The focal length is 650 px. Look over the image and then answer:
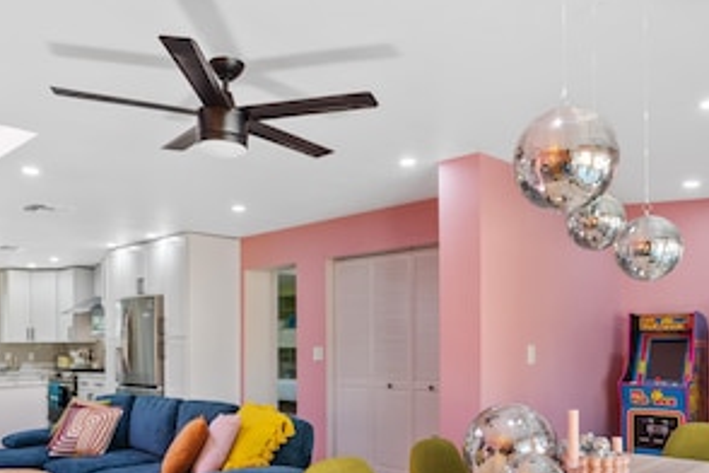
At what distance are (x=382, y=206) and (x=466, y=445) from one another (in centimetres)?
356

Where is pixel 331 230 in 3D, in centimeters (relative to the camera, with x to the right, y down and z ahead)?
(-21, -1, 612)

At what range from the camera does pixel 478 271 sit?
3.92m

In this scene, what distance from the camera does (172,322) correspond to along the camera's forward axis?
21.9 feet

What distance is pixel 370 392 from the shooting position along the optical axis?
561cm

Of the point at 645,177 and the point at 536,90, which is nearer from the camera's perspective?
the point at 536,90

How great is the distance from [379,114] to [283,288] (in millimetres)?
4071

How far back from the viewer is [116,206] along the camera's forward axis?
548cm

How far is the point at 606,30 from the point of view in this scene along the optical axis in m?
2.56

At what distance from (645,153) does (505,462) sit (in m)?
2.70

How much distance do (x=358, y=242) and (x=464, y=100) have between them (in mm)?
2750

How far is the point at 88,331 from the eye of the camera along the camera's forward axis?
367 inches

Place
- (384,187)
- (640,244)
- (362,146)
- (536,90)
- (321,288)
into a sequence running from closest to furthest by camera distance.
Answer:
(640,244), (536,90), (362,146), (384,187), (321,288)

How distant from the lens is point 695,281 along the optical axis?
5233 mm

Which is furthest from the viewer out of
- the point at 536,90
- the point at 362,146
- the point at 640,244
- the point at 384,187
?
the point at 384,187

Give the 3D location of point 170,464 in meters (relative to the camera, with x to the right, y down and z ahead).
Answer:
(-1.07, 1.33, 3.58)

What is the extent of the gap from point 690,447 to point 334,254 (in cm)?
361

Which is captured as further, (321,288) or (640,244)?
(321,288)

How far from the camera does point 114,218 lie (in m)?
5.97

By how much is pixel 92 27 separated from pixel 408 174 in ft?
8.12

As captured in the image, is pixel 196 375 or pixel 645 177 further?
pixel 196 375

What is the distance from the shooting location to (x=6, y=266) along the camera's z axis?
30.2ft

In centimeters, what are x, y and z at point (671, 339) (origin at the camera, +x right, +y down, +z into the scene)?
(249, 83, 505)
